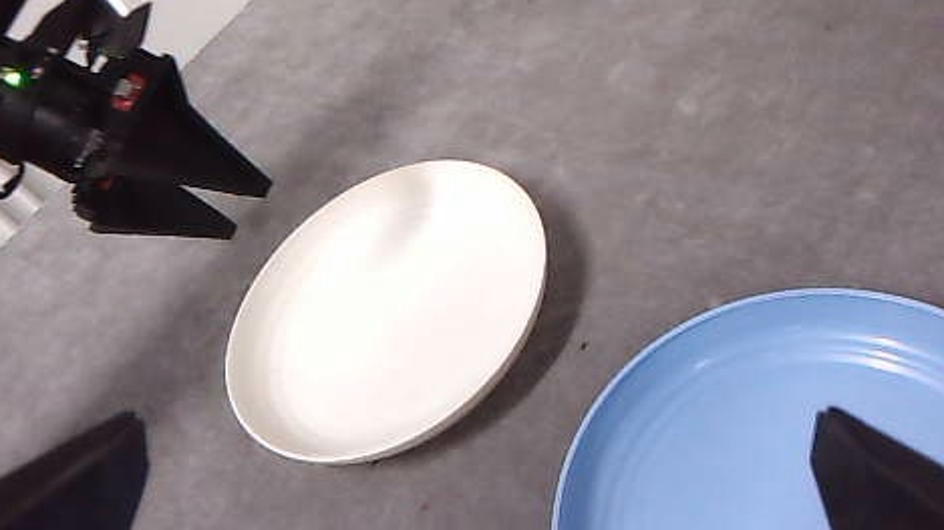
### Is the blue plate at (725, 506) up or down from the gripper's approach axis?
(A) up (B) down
(B) down

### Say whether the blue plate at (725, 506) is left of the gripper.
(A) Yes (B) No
(B) No

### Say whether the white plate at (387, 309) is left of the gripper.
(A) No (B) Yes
(B) Yes

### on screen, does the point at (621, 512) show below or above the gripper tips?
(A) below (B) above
(A) below

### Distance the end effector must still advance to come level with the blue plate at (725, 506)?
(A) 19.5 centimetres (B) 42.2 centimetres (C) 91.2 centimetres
(A) 19.5 centimetres

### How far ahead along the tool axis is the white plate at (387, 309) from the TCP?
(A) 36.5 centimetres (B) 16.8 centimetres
(A) 36.5 centimetres

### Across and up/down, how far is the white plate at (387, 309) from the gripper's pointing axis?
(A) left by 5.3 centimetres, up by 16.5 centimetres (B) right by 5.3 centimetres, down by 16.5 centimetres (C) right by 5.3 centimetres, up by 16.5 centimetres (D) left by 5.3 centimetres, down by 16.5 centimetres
(D) left by 5.3 centimetres, down by 16.5 centimetres

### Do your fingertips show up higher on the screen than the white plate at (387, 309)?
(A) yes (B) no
(B) no

